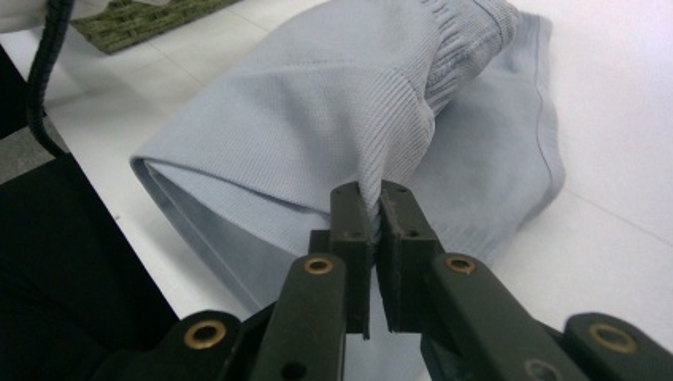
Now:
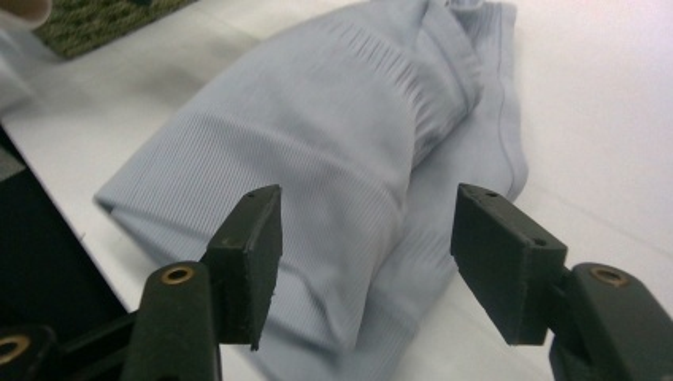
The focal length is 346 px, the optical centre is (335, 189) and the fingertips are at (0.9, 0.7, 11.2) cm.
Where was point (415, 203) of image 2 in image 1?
[448, 200]
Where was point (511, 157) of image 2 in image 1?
[549, 162]
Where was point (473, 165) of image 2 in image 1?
[511, 168]
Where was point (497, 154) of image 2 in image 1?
[535, 158]
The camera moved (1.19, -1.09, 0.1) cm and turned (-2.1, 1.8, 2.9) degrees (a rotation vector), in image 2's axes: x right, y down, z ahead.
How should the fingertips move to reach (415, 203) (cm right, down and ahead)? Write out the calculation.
Match in image 1: (448, 200)
Lens distortion: small
With the camera's turn undone = (448, 200) rotated by (2.1, -1.8, -2.9) degrees = (436, 182)
Parallax in x = 436 - 415 = 21 px
Pixels from centre = 436 - 335 = 101 px
Depth = (focal length × move right - pixels from centre × move ahead) / parallax = (346 × 1.19 - 101 × 0.1) / 21 = (411.74 - 10.1) / 21 = 401.64 / 21 = 19.1 cm
Right of the camera = (x - centre x) × depth / focal length = (415 - 335) × 19.1 / 346 = 4.4 cm
Down from the camera = (y - centre y) × depth / focal length = (203 - 189) × 19.1 / 346 = 0.8 cm
From the fingertips = (right, down, depth) - fingertips = (4.4, 0.8, 19.1) - (0.9, 0.7, 11.2) = (3.5, 0.1, 7.9) cm
Between the fingers? no
